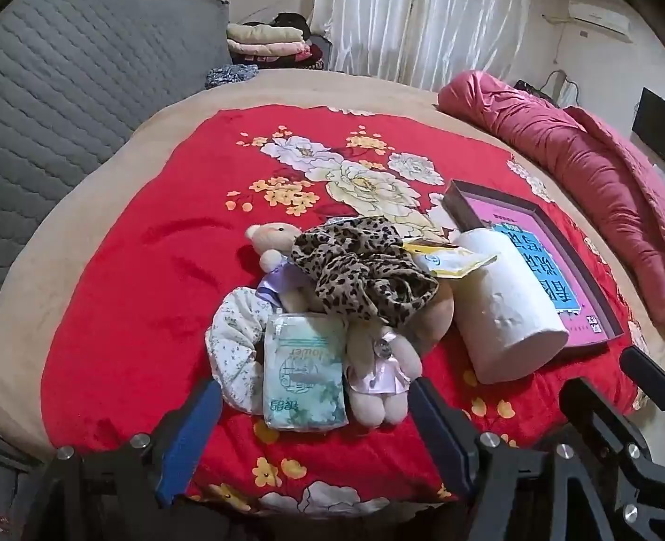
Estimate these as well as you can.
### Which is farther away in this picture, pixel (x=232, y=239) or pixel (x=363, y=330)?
pixel (x=232, y=239)

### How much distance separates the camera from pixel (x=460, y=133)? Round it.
33 in

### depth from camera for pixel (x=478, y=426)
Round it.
7 in

